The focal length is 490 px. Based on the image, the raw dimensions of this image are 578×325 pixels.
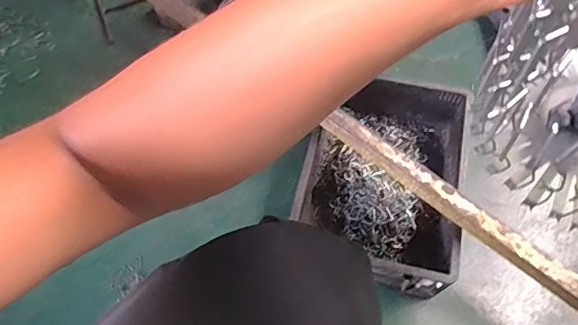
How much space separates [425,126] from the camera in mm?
916

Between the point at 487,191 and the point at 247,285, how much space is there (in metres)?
0.695

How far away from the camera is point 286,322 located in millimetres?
286

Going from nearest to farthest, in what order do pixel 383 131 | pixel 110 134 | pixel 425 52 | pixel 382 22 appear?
pixel 382 22 → pixel 110 134 → pixel 383 131 → pixel 425 52

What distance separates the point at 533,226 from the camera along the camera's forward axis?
84.9 centimetres

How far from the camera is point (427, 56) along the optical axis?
1.030 m

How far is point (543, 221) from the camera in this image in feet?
2.762

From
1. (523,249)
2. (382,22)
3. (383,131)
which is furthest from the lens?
(383,131)

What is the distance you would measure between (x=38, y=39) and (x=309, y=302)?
39.14 inches

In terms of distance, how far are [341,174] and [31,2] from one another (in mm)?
819

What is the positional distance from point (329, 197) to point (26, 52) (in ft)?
2.381

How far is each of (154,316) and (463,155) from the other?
1.933 ft

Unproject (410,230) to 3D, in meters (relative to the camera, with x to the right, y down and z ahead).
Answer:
(0.198, 0.110, 0.802)

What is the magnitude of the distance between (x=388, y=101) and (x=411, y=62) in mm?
185

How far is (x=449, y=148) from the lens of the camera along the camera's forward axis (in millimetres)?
903

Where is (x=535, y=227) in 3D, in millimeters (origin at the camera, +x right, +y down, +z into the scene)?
(424, 112, 848)

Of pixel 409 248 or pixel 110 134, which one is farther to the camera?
pixel 409 248

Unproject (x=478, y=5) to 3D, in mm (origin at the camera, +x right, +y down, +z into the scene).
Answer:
(61, -51, 159)

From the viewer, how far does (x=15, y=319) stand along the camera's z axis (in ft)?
2.532

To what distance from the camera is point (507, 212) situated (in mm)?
860

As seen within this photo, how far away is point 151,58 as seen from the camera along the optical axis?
0.250m

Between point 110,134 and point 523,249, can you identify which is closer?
point 110,134

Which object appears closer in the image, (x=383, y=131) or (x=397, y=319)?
(x=397, y=319)
